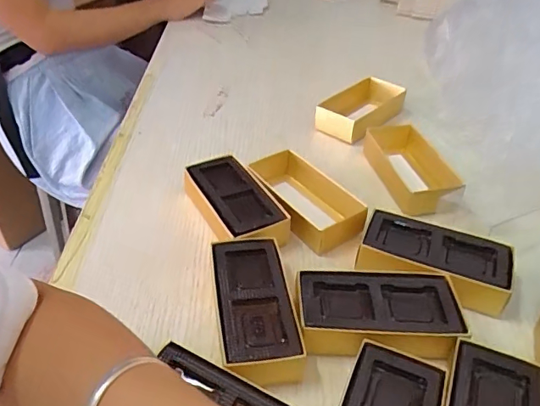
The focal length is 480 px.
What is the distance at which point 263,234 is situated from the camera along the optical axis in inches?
16.20

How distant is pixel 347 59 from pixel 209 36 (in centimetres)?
35.0

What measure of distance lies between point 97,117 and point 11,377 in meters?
0.72

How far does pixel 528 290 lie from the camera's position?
0.42 m

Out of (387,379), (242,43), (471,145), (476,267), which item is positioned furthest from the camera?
(242,43)

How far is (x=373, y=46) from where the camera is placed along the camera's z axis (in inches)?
40.88

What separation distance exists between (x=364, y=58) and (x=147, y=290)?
2.739ft

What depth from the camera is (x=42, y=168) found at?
89.6 centimetres

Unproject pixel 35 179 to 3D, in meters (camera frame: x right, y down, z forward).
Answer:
(-0.460, -0.046, 0.919)

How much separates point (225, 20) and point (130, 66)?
0.881 ft

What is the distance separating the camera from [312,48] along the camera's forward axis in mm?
1090

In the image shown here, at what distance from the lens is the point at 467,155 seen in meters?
0.60

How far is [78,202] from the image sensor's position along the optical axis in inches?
35.83

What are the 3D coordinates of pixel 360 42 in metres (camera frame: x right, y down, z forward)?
(0.204, -0.363, 1.109)

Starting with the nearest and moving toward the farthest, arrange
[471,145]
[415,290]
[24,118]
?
[415,290] → [471,145] → [24,118]

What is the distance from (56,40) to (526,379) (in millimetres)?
840

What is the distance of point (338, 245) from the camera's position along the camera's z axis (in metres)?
0.44

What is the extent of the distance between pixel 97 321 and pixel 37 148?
2.356 feet

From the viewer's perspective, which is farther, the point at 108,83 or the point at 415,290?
the point at 108,83

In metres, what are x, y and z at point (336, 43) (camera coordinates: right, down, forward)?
(0.140, -0.340, 1.046)

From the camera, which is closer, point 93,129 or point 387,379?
point 387,379

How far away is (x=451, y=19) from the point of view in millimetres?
660

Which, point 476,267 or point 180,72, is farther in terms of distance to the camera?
point 180,72
